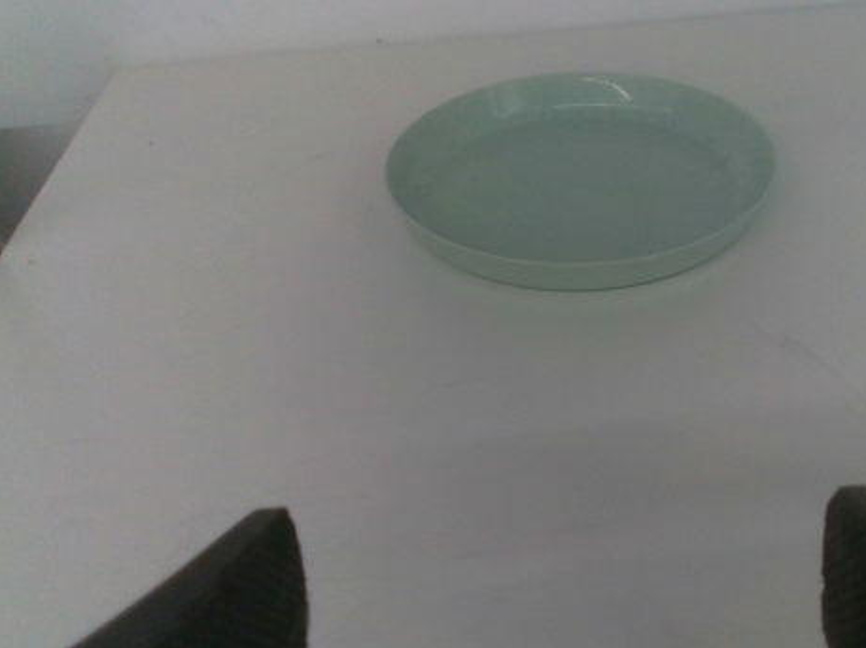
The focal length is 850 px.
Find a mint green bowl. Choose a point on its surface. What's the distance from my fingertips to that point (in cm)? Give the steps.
Where the fingertips would meet: at (579, 549), depth ≈ 11.9 cm
Mint green bowl: at (577, 180), depth ≈ 43.2 cm
Forward = object depth - fingertip depth = 43.2 - 11.9 = 31.3 cm
Right of the fingertips ≈ 0.9 cm
Down from the fingertips ≈ -11.1 cm
Straight-line distance = sqrt(forward^2 + right^2 + down^2) = sqrt(31.3^2 + 0.9^2 + (-11.1)^2) = 33.2 cm
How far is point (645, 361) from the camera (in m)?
0.326
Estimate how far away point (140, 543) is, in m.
0.273
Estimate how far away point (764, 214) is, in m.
0.402
